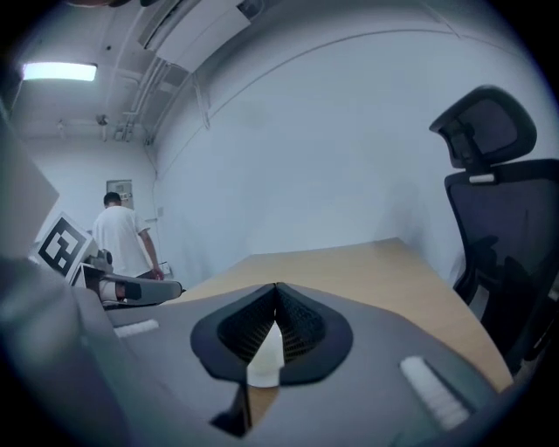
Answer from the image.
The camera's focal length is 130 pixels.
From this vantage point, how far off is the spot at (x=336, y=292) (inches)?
13.4in.
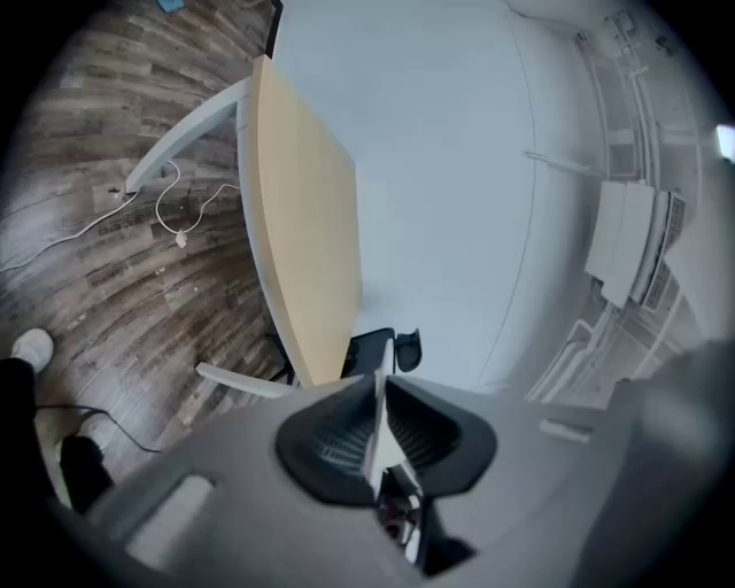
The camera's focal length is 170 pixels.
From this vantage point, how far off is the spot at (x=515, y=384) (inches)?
81.9in.
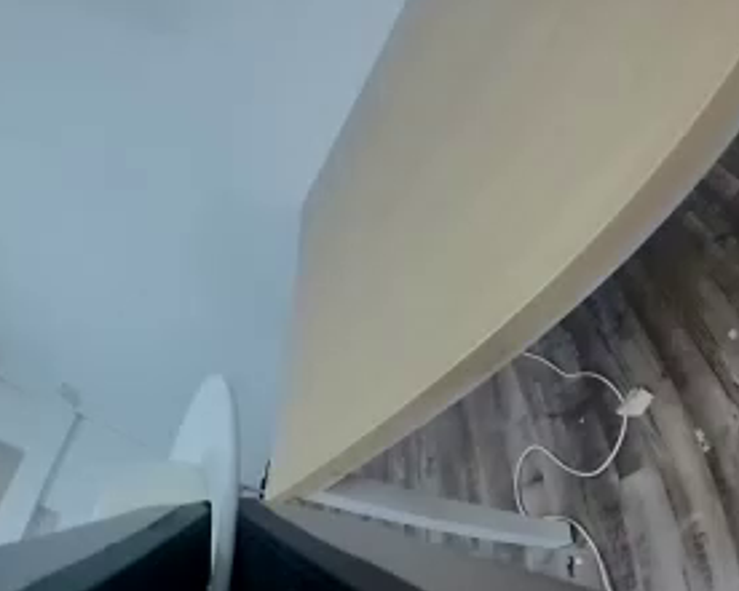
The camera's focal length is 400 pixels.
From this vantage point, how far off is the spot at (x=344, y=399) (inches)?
23.2in.
